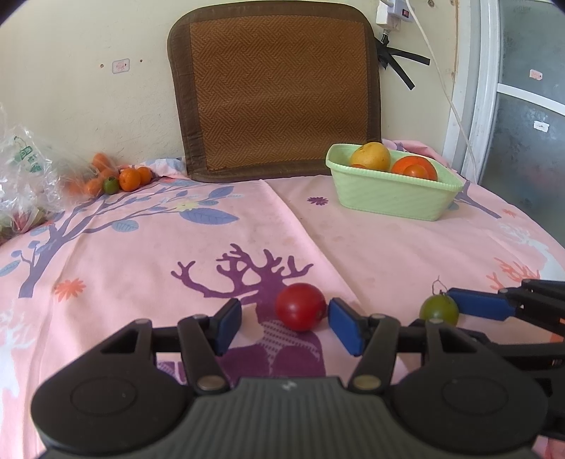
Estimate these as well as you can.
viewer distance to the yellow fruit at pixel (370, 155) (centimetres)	35.1
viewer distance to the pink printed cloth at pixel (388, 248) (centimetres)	23.7
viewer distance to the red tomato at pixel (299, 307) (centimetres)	14.5
